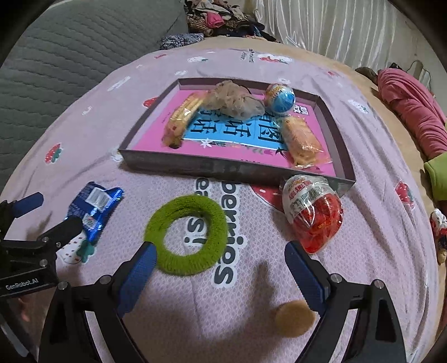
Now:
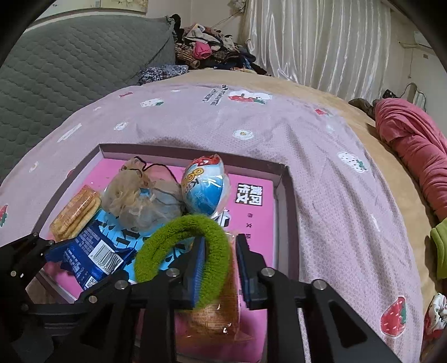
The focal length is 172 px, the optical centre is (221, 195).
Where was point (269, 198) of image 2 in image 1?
[311, 112]
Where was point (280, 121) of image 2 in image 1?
[305, 75]
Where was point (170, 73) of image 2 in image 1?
[190, 40]
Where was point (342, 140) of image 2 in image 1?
[350, 93]
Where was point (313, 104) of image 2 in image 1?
[325, 67]
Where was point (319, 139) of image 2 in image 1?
[333, 89]
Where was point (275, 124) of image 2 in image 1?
[302, 77]
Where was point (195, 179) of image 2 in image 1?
[280, 90]
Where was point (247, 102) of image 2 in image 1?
[274, 62]
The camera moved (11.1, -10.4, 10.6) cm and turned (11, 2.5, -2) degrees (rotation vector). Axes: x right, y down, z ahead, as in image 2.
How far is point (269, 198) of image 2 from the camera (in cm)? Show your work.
Match in image 1: (311, 112)
Lens distortion: too large to triangulate
Depth ≈ 20.4 cm
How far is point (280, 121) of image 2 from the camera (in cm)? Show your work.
Match in image 1: (305, 75)
Lens distortion: too large to triangulate
Depth ≈ 34.9 cm
